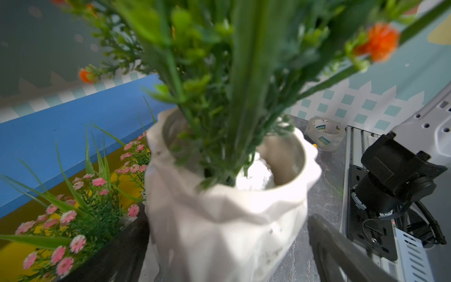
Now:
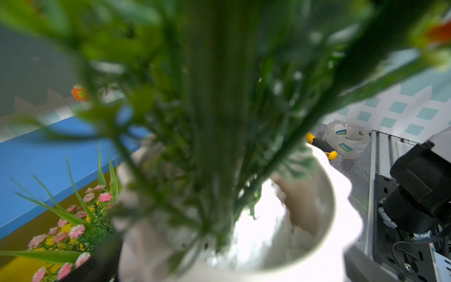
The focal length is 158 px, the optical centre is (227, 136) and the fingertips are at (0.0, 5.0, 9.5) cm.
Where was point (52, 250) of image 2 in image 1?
[43, 236]
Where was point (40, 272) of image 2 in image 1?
[30, 257]
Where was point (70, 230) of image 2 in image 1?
[61, 216]
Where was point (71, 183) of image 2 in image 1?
[60, 171]
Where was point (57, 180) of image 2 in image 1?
[47, 166]
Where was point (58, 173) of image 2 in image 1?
[48, 159]
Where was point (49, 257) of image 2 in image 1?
[41, 243]
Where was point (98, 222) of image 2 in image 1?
[90, 207]
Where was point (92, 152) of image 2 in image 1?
[79, 142]
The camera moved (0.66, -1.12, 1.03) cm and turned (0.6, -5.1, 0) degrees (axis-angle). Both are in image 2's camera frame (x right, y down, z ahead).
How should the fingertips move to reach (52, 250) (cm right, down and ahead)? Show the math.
Match in image 1: (43, 236)
Lens distortion: small
Corrected for the turn = (43, 236) rotated by (-0.6, 5.1, 0) degrees = (72, 229)
Shift in y = 229 − 250 = -21 px
Pixels from centre = 229 − 136 = 93 px
Depth = (focal length × move down − pixels from centre × move ahead) ÷ shift = (158 × (-1.12) − 93 × 1.03) ÷ (-21) = (-176.96 − 95.79) ÷ (-21) = -272.75 ÷ (-21) = 13.0 cm
Right of the camera ≈ -14.5 cm
Down from the camera ≈ 8.8 cm
Offset = (right, down, depth) − fingertips = (-14.5, 8.8, 13.0) − (0.0, 5.0, 9.5) = (-14.5, 3.8, 3.5) cm
Between the fingers? no
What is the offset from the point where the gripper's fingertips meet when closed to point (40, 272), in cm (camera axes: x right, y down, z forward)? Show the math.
Match in image 1: (30, 257)
Lens distortion: small
Corrected for the turn = (30, 257) rotated by (-0.6, 5.1, 0) degrees = (61, 248)
Shift in y = 248 − 272 = -24 px
Pixels from centre = 248 − 136 = 112 px
Depth = (focal length × move down − pixels from centre × move ahead) ÷ shift = (158 × (-1.12) − 112 × 1.03) ÷ (-24) = (-176.96 − 115.36) ÷ (-24) = -292.32 ÷ (-24) = 12.2 cm
Right of the camera ≈ -14.5 cm
Down from the camera ≈ 9.9 cm
Offset = (right, down, depth) − fingertips = (-14.5, 9.9, 12.2) − (0.0, 5.0, 9.5) = (-14.5, 4.9, 2.7) cm
Between the fingers? no
